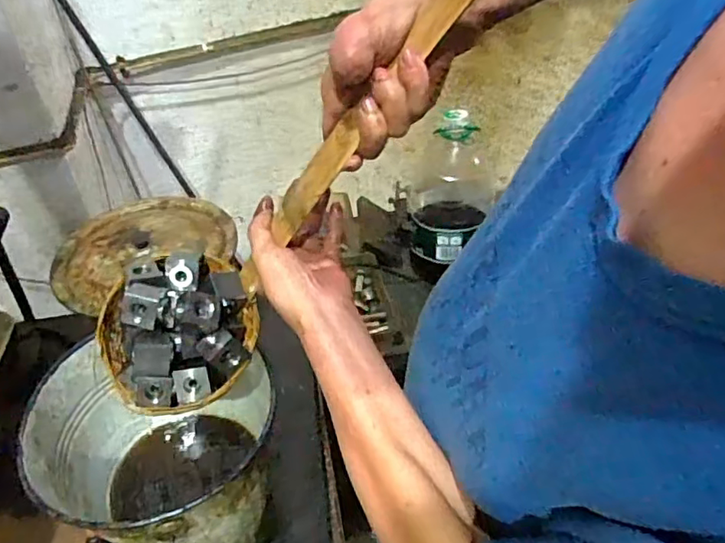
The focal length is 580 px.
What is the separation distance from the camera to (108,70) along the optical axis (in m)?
1.27

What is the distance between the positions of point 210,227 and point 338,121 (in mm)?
476

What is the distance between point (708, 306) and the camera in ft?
0.63

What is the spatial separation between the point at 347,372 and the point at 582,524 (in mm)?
200

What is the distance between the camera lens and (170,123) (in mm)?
1419

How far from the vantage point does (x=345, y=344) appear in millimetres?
408

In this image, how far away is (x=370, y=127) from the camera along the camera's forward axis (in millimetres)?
376

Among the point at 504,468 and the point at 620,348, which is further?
the point at 504,468

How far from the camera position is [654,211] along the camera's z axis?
22.4cm

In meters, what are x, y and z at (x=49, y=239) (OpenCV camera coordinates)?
(-0.737, -0.073, 1.288)

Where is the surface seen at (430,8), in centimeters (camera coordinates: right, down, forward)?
(3.8, -15.5, 35.5)

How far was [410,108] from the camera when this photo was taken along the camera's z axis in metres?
0.37

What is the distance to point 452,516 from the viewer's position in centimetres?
32.7

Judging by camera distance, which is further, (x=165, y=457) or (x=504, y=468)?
(x=165, y=457)

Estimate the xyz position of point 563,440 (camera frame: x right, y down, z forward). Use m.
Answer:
(0.079, 0.068, 0.236)

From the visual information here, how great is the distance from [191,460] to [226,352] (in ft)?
0.91

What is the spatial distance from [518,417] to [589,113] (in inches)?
5.62

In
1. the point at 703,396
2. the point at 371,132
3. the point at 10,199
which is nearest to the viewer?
the point at 703,396

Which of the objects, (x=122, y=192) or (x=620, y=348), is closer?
(x=620, y=348)

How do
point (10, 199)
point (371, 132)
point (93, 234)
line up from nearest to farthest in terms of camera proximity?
point (371, 132) < point (93, 234) < point (10, 199)

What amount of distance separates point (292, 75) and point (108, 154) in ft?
1.64

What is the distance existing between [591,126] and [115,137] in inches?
53.44

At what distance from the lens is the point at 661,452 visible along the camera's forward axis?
19.5 cm
